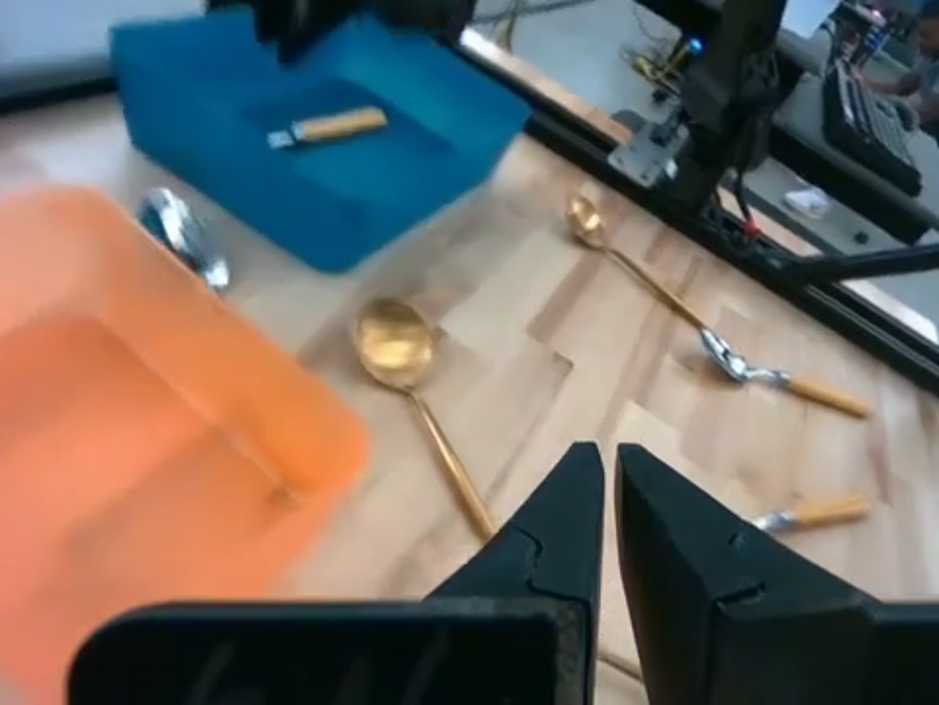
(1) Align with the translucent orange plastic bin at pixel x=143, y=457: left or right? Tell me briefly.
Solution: From what I can see, left.
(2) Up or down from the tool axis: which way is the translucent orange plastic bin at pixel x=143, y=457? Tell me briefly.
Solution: It's down in the gripper's frame.
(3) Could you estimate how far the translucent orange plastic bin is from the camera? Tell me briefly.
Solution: Approximately 27.3cm.
